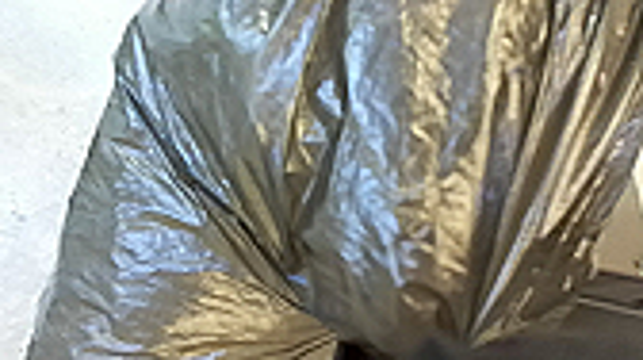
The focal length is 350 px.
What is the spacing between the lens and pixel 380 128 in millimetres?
120

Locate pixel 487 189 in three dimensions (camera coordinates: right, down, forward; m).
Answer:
(0.056, 0.003, 0.118)

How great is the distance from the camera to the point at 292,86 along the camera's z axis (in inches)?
5.10

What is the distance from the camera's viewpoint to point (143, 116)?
0.156 m

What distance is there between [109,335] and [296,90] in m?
0.124

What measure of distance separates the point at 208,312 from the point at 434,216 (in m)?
0.093

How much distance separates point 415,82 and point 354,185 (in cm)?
4.1

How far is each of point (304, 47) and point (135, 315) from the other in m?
0.124

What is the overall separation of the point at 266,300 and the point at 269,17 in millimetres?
110

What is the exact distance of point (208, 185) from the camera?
0.467 feet

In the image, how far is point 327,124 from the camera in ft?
0.427

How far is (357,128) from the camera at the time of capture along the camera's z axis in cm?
12.3

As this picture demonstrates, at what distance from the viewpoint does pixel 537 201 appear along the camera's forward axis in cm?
12.3

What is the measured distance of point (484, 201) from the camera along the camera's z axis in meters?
0.117

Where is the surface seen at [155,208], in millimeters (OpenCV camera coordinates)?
(-69, 12, 145)

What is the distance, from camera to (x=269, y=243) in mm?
135

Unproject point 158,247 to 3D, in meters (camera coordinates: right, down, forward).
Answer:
(-0.066, 0.027, 0.141)

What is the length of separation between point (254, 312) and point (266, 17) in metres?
0.114
